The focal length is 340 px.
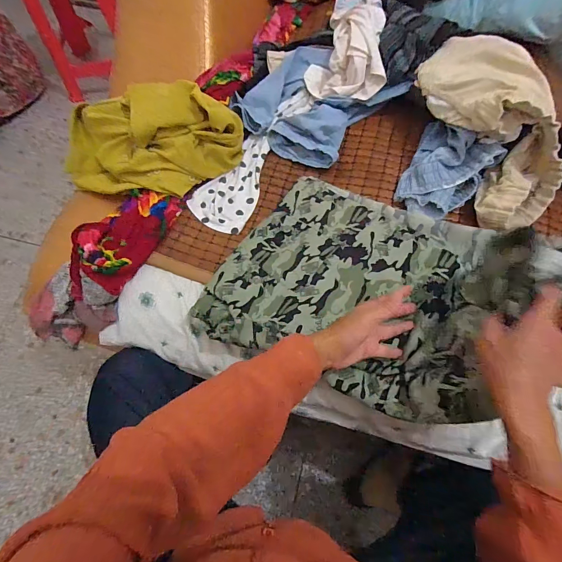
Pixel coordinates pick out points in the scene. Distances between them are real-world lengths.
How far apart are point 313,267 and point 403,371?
0.625 ft

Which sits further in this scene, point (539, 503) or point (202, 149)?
point (202, 149)

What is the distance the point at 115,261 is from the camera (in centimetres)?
52.4

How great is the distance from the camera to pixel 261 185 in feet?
2.042

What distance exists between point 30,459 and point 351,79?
1.100m

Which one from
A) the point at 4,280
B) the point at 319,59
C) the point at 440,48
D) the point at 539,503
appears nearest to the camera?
the point at 539,503

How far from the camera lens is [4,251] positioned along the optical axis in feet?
3.688

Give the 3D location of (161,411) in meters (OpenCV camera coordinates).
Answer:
(-0.111, 0.120, 0.313)

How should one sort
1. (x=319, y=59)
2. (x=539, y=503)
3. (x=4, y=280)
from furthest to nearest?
(x=4, y=280) > (x=319, y=59) > (x=539, y=503)

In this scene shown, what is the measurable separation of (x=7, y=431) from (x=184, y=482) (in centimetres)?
86.5

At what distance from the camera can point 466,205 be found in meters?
0.559

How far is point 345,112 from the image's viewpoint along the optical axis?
0.645 metres

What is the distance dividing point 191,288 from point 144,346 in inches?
4.79

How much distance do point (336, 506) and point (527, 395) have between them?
621mm

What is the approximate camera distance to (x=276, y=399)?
1.128ft

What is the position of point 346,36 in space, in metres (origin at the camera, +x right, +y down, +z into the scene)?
(0.123, -0.455, 0.619)

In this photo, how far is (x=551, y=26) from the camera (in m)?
0.702

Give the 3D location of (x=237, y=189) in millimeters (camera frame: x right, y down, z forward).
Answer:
(-80, -168, 615)

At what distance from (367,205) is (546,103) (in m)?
0.283

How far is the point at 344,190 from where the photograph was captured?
58.3 centimetres

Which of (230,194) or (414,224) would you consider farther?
(230,194)

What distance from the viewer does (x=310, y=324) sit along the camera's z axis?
0.455 m

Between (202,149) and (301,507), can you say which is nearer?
(202,149)
